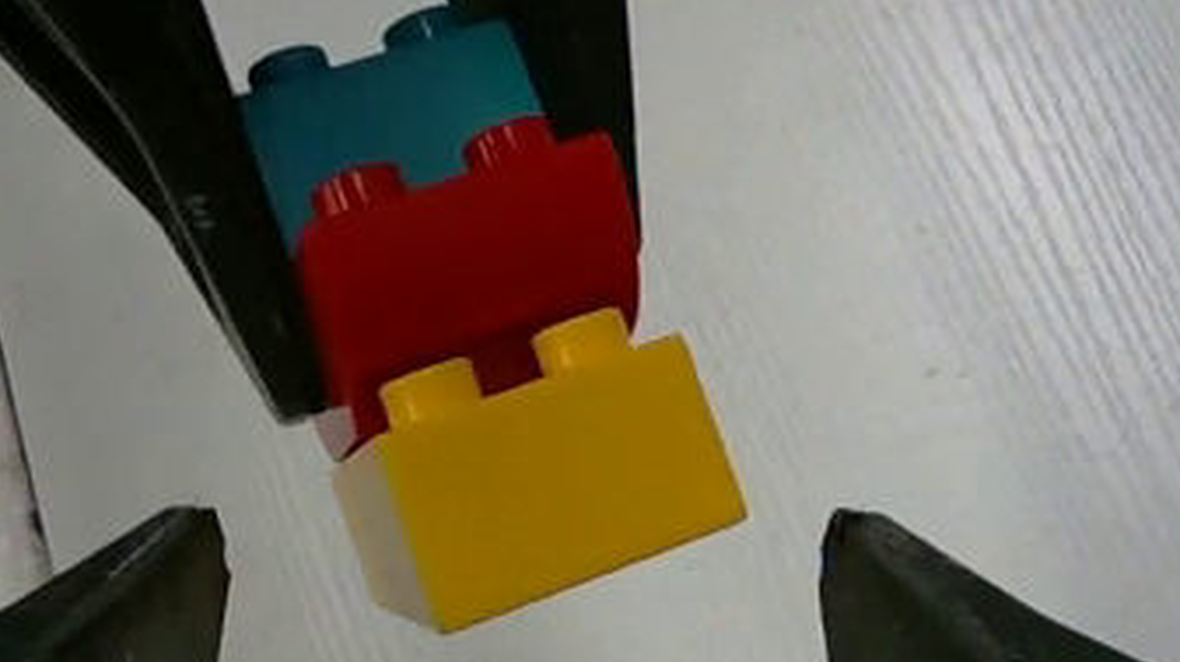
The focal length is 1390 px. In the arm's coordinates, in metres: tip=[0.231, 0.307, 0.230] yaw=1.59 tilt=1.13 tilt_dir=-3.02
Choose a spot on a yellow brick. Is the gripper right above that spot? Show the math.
Yellow brick: pixel (484, 506)
Where the gripper would land: (517, 537)
Offset right in the image ≈ 0.004 m
Offset up in the image ≈ 0.000 m
Image right, in the arm's axes = (cos(yaw), sin(yaw)) = (cos(1.59), sin(1.59)) = (-0.019, 1.000)
Image up, in the arm's axes = (-sin(yaw), cos(yaw)) = (-1.000, -0.019)
Move = offset right × image right + offset up × image up = 0.004 × (-0.019, 1.000) + 0.000 × (-1.000, -0.019) = (0.000, 0.004) m
Target = tip + move = (0.231, 0.307) + (0.000, 0.004) = (0.231, 0.311) m
Distance to move = √(0.000² + 0.004²) = 0.004 m
Lined up (within 0.02 m)? 0.004 < 0.02, so yes
